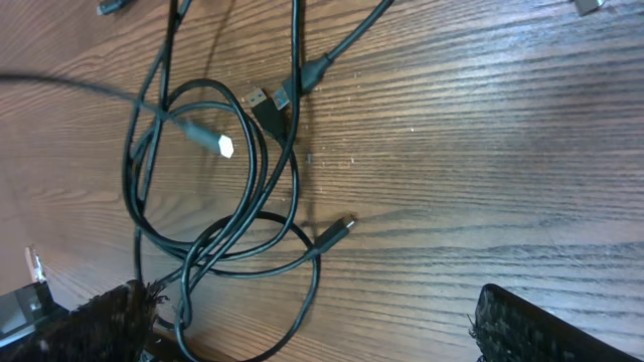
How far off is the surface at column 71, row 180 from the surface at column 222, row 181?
roughly 338 millimetres
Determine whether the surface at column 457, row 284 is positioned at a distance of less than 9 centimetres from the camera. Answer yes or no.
no
